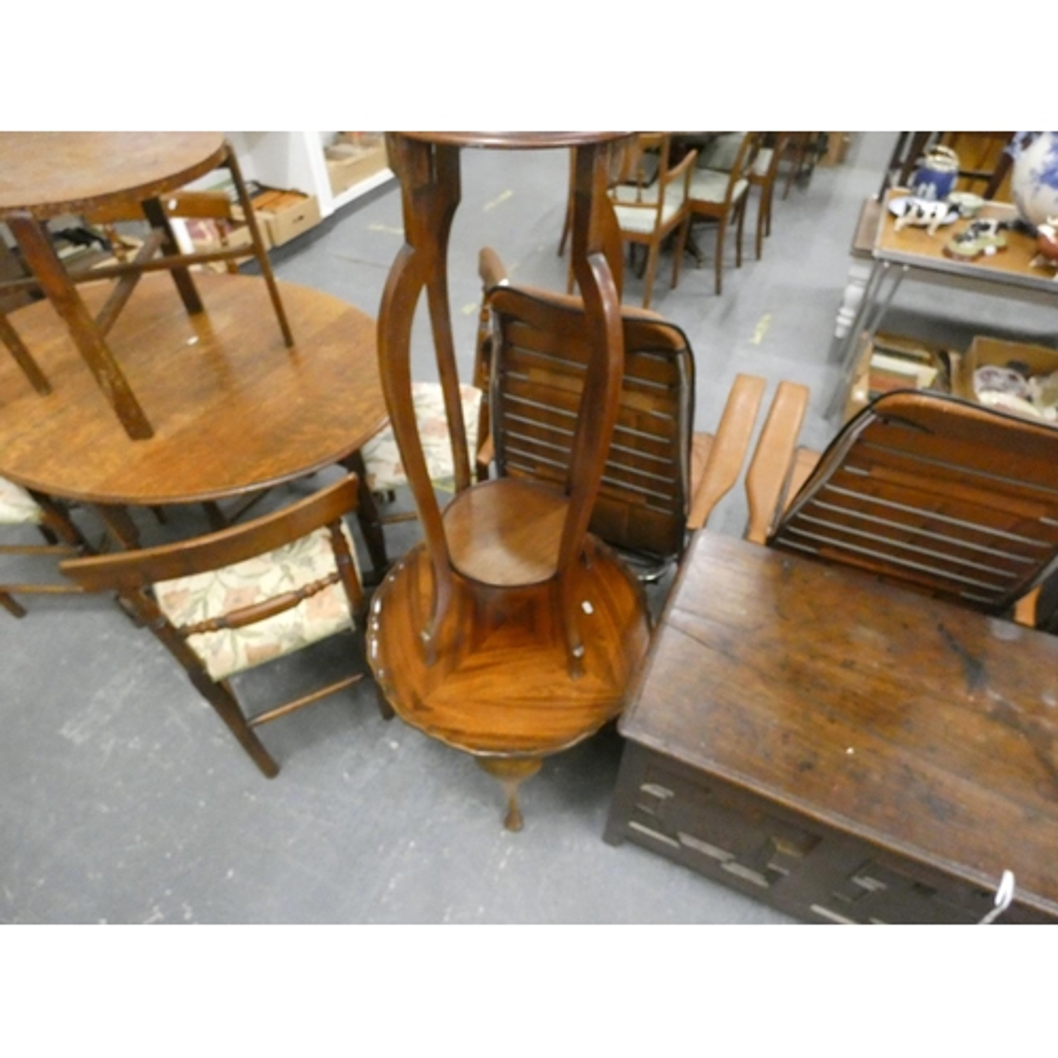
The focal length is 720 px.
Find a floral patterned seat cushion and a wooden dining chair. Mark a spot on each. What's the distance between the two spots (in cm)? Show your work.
Floral patterned seat cushion: at (257, 591), depth ≈ 140.7 cm
Wooden dining chair: at (244, 599), depth ≈ 139.4 cm
Offset across the image ≈ 2.5 cm
Depth offset = 140.7 - 139.4 = 1.3 cm
Straight-line distance = √(offset across the image² + depth offset²) = √(2.5² + 1.3²) = 2.8 cm
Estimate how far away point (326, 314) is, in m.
1.82
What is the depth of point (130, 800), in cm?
158.7
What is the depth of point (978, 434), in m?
1.05
